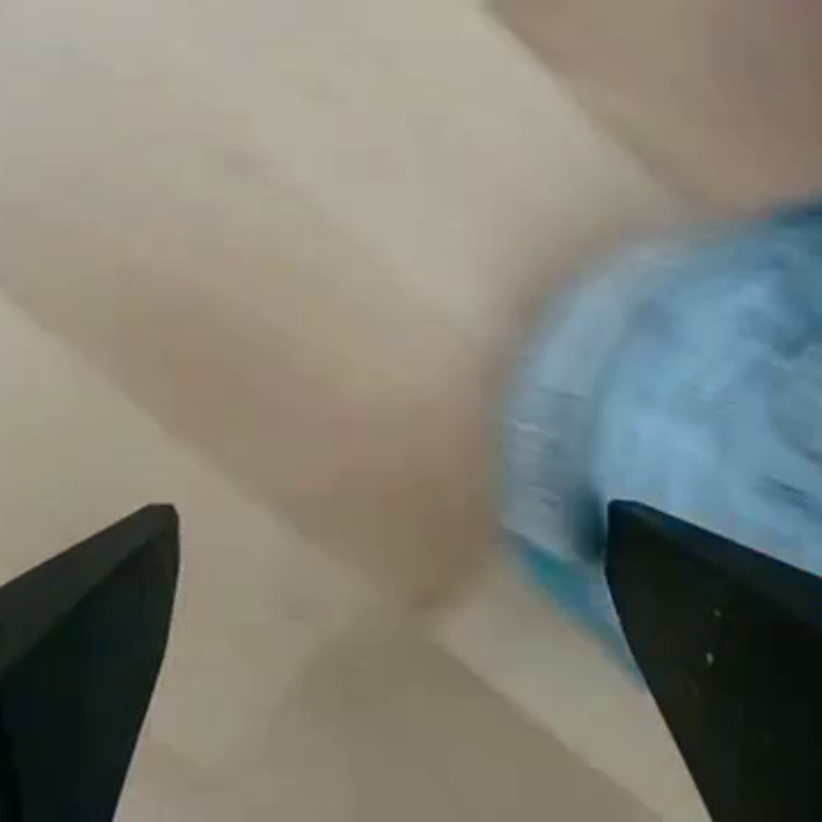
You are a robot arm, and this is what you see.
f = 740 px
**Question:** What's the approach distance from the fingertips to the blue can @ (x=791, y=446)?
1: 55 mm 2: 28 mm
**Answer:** 2

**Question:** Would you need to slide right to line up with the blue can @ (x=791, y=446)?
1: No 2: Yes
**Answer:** 2

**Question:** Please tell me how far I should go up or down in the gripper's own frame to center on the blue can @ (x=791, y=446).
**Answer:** 2 mm up

